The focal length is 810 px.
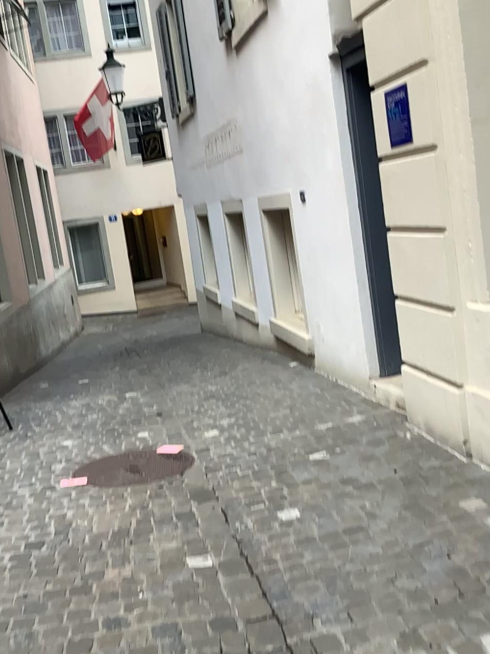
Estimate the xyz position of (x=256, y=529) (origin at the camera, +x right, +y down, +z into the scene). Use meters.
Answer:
(0.05, 0.87, 3.51)

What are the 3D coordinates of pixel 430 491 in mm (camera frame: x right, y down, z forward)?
(813, 721, 3612)

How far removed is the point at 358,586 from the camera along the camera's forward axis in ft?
9.56

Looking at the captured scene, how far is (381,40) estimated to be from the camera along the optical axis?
4.00 meters

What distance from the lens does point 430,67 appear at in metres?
3.61

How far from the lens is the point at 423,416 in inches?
169

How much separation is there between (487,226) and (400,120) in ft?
2.54

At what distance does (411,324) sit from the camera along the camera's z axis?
13.9 ft

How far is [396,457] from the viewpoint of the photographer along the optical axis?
13.4ft

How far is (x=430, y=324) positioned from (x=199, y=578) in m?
1.71

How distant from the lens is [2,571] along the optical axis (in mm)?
3324

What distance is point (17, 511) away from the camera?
404cm

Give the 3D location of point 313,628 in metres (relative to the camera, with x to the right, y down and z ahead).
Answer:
(0.22, 0.98, 2.69)

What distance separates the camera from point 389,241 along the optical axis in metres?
4.40
